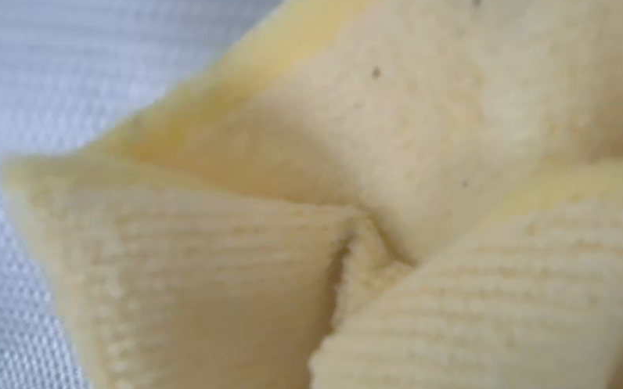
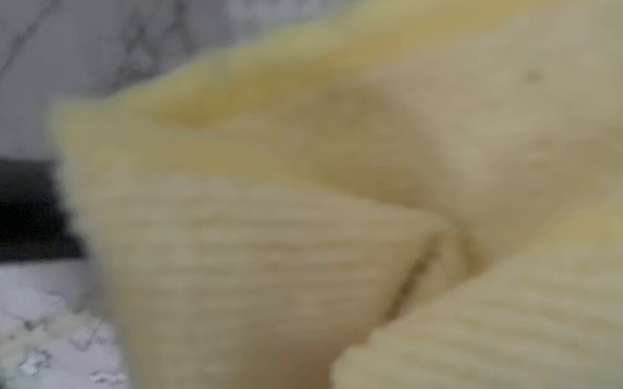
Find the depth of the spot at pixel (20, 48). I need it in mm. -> Approx. 129 mm.
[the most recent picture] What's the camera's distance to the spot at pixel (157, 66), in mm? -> Approx. 109 mm.
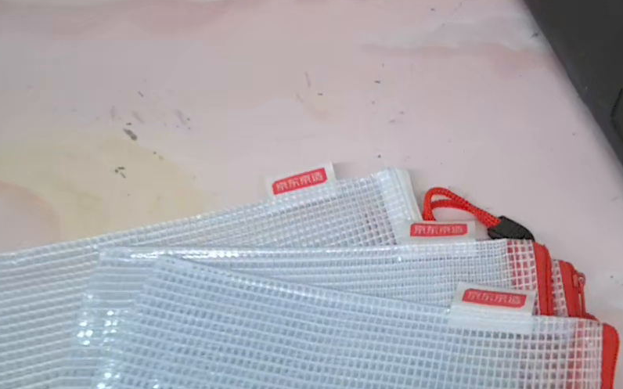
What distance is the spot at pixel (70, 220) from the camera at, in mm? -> Approx. 269 mm.
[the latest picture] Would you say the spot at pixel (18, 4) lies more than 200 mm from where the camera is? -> Yes.
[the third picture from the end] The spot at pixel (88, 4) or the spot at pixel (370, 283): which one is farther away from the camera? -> The spot at pixel (88, 4).
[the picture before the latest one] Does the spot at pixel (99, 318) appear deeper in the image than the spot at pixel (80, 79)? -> Yes.
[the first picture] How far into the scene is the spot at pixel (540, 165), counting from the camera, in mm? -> Approx. 57 mm.
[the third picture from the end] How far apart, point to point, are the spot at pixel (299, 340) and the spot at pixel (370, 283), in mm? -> Approx. 12 mm.
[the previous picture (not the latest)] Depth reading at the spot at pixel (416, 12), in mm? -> Approx. 60 mm.
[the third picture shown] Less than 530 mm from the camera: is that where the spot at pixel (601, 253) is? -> Yes.
